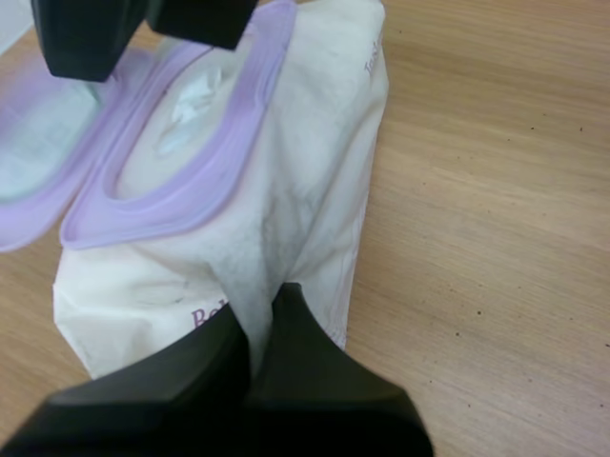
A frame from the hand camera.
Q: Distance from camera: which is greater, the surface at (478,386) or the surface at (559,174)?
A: The surface at (559,174)
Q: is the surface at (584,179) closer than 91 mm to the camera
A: No
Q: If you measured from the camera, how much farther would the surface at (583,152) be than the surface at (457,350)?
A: 36 mm
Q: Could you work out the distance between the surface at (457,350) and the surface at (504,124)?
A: 134 mm
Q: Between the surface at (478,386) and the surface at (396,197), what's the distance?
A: 98 mm
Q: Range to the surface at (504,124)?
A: 214 mm
